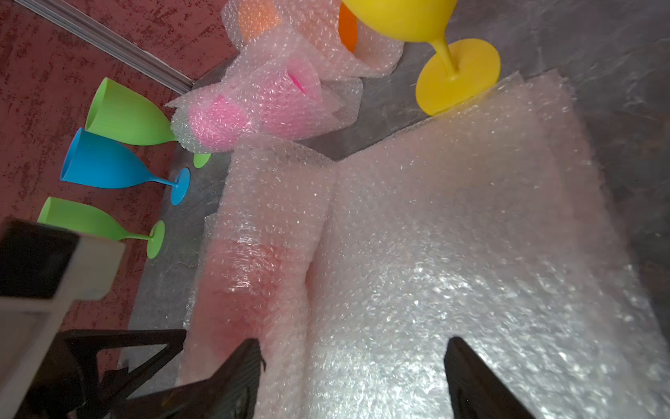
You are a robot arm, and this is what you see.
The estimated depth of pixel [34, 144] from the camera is 53.3cm.
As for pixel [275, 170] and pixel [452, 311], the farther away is pixel [275, 170].
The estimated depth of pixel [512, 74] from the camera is 20.6cm.
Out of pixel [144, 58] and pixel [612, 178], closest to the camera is pixel [612, 178].
